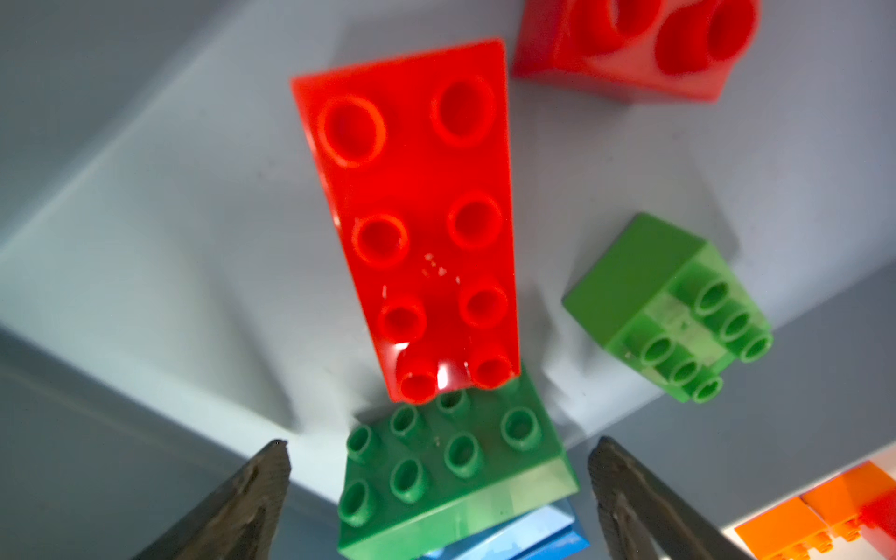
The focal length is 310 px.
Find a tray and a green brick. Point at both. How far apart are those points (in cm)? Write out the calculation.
Tray: at (146, 242), depth ~ 6.8 cm
Green brick: at (450, 485), depth ~ 8.3 cm
Offset across the image ~ 8.9 cm
Depth offset = 8.3 - 6.8 = 1.5 cm
Straight-line distance = sqrt(offset across the image**2 + depth offset**2) = sqrt(8.9**2 + 1.5**2) = 9.0 cm
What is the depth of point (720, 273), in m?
0.071
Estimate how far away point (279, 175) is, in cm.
6.7
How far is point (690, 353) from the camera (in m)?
0.080
